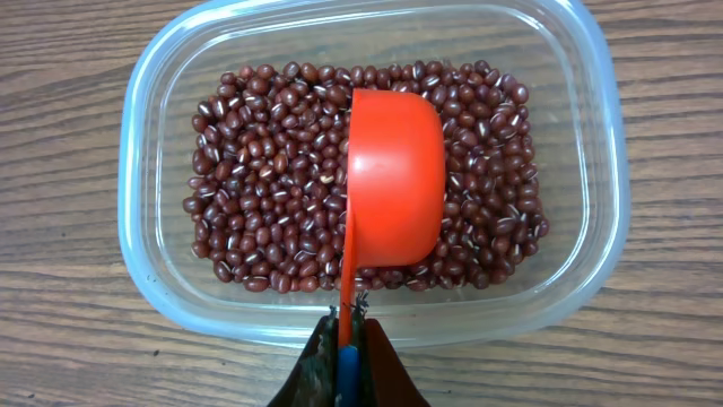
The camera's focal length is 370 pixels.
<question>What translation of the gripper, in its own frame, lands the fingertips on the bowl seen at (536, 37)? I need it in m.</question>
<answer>0.087 meters right, 0.070 meters up and 0.127 meters forward in the gripper frame.</answer>
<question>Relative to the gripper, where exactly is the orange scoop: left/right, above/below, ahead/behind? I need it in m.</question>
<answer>That's 0.010 meters right, 0.035 meters up and 0.020 meters forward.</answer>
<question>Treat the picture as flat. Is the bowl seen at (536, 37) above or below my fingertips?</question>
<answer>In the picture, the bowl seen at (536, 37) is above the fingertips.</answer>
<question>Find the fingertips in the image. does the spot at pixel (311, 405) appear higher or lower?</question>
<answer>The spot at pixel (311, 405) is lower in the image.</answer>
